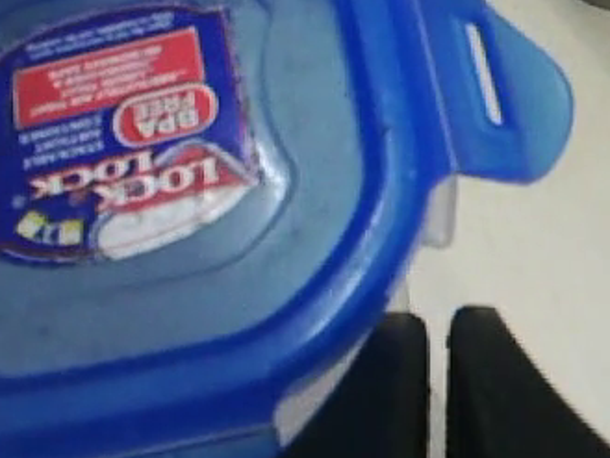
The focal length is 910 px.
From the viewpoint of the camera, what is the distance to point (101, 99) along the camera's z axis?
0.123 m

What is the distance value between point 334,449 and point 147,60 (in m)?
0.064

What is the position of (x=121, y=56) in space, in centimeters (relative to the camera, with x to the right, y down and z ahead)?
(-2.4, -2.3, 12.5)

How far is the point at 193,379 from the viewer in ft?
0.353

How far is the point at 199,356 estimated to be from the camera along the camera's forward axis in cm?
10.8

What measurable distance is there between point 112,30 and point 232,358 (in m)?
0.050

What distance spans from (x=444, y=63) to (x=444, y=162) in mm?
15

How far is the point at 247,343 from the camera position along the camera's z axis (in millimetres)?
107

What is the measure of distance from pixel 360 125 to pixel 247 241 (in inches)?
0.81

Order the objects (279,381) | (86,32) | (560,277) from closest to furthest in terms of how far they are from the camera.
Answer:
(279,381) < (86,32) < (560,277)

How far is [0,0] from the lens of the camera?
134 mm

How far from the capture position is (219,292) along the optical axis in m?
0.110

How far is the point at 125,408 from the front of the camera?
0.356 ft

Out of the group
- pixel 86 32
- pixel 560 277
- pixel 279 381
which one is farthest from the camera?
pixel 560 277

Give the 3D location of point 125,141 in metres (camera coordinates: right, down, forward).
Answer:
(-0.023, -0.011, 0.119)

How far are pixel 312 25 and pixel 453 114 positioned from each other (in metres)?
0.023

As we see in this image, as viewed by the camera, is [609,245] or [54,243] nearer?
[54,243]

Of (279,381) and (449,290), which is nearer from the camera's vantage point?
(279,381)

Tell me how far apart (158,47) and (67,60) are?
0.013 meters

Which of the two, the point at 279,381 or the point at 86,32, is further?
the point at 86,32

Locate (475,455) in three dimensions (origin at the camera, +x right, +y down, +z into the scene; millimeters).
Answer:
(16, 22, 88)

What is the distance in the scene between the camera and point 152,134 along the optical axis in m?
0.119

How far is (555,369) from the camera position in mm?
284
